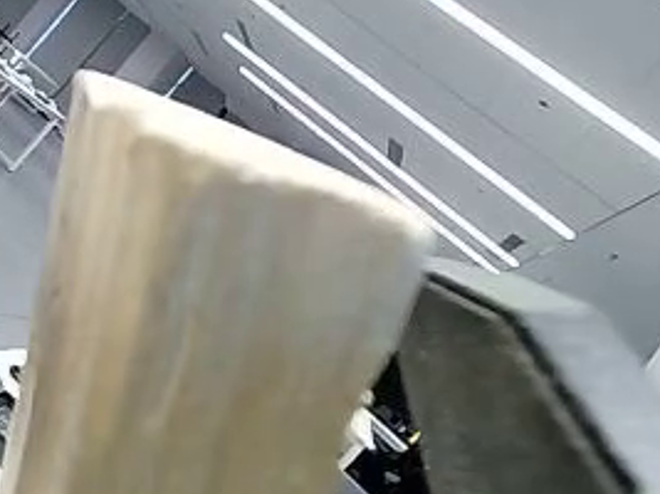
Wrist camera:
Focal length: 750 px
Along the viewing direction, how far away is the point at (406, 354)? Around 9.6 cm
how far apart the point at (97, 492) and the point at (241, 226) Around 3.2 cm
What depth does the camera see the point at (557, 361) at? Around 7.2 cm
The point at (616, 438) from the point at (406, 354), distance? Around 3.3 cm
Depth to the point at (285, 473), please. Around 7.7 cm
